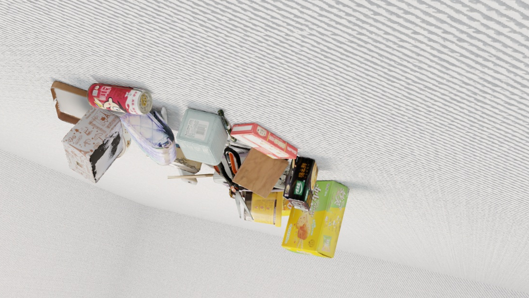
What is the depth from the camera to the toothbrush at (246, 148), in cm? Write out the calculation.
Edges: (229, 142), (288, 160)
Actual size parallel to the image plane ~ 15.7 cm
Apparent size = sqrt((288 - 229)**2 + (160 - 142)**2) = 62 px
Focal length ~ 440 px
Distance from the camera = focal length * actual size / apparent size = 440 * 15.7 / 62 = 111.4 cm
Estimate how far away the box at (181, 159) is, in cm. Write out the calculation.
Edges: (175, 149), (200, 168)
Actual size parallel to the image plane ~ 9.6 cm
Apparent size = sqrt((200 - 175)**2 + (168 - 149)**2) = 31 px
Distance from the camera = focal length * actual size / apparent size = 440 * 9.6 / 31 = 136.3 cm
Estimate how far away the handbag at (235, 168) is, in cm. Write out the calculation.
Edges: (211, 166), (287, 167)
Actual size parallel to the image plane ~ 21.2 cm
Apparent size = sqrt((287 - 211)**2 + (167 - 166)**2) = 76 px
Distance from the camera = focal length * actual size / apparent size = 440 * 21.2 / 76 = 122.7 cm
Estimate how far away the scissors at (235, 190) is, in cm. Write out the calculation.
Edges: (227, 146), (251, 221)
Actual size parallel to the image plane ~ 20.7 cm
Apparent size = sqrt((251 - 227)**2 + (221 - 146)**2) = 79 px
Distance from the camera = focal length * actual size / apparent size = 440 * 20.7 / 79 = 115.3 cm
